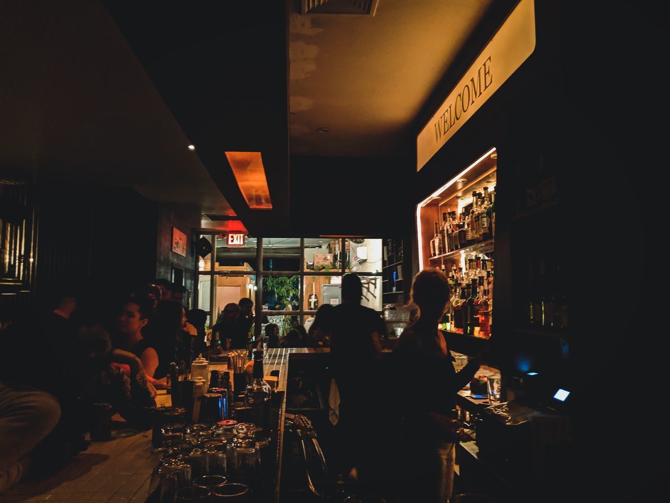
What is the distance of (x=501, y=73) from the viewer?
2.74 m

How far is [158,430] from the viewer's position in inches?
70.0

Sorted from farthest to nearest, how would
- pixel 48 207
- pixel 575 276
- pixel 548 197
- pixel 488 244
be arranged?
pixel 48 207 → pixel 488 244 → pixel 548 197 → pixel 575 276

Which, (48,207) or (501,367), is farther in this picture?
(48,207)

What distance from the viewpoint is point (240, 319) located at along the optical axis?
21.4 feet

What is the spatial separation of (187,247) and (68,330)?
5.55m

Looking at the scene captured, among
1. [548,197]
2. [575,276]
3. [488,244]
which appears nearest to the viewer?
[575,276]

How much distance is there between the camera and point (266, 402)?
6.18ft

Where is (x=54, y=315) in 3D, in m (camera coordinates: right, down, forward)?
(-2.88, 0.65, 4.97)

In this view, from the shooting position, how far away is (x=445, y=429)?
2.29 meters

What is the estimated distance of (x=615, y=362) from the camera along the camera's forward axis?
183 cm

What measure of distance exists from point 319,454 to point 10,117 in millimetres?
4164

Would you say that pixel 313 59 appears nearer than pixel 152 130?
Yes

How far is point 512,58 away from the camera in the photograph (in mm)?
2596

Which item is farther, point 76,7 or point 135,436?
point 76,7

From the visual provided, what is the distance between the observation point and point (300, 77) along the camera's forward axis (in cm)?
381

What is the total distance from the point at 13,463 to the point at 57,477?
0.47 feet

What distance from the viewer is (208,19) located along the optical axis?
1.51 meters

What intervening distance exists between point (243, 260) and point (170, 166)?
5.21 m

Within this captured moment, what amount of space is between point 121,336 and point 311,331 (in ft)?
6.57

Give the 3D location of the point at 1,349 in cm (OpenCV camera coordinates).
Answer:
(-107, 32, 156)

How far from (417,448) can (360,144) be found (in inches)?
148

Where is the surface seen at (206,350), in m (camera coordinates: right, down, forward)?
(-1.25, 0.97, 4.73)
